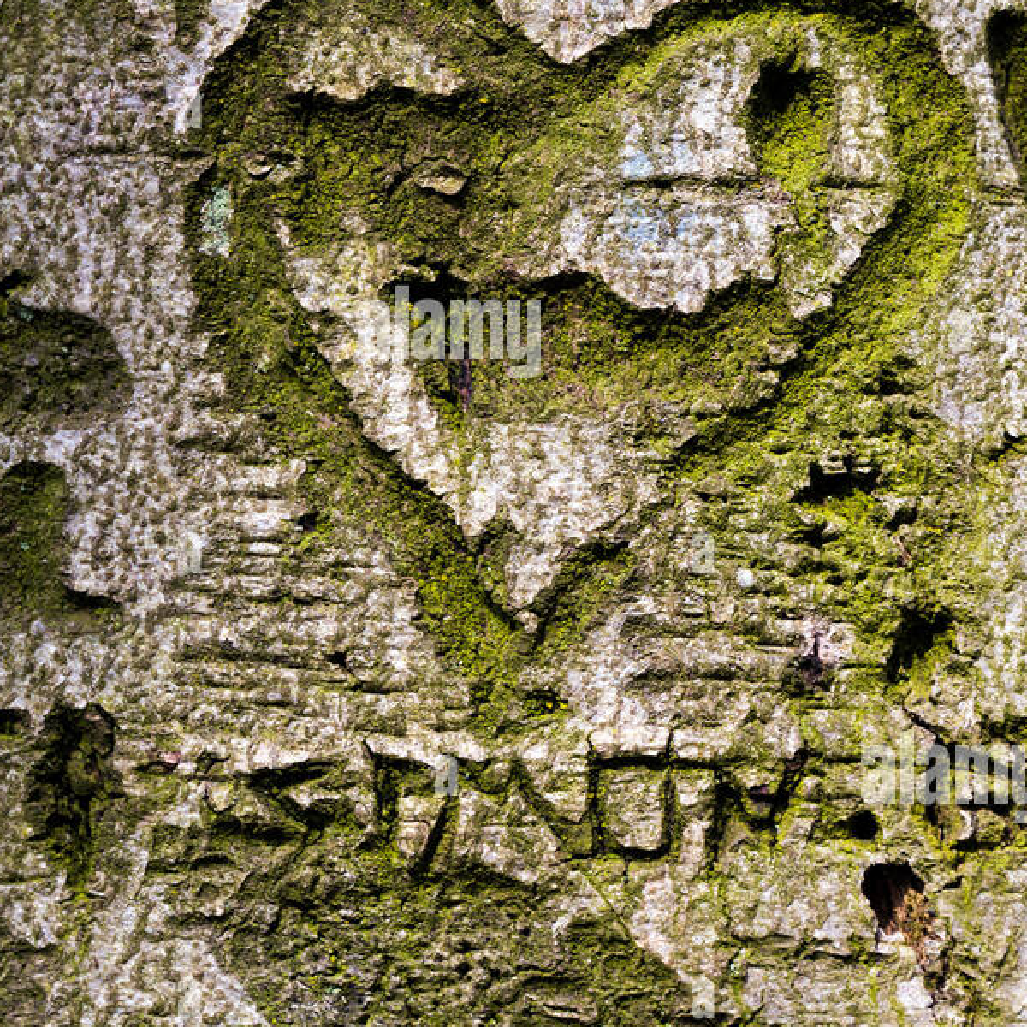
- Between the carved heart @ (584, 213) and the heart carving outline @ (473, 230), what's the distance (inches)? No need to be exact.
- The carved heart @ (584, 213) and the heart carving outline @ (473, 230) sit about 1 inch from each other.
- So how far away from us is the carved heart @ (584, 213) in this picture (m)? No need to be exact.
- Looking through the camera, the carved heart @ (584, 213) is about 0.44 meters away.
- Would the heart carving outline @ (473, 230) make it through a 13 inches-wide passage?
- yes
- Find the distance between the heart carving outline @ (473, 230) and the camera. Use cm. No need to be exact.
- The heart carving outline @ (473, 230) lies at roughly 44 centimeters from the camera.
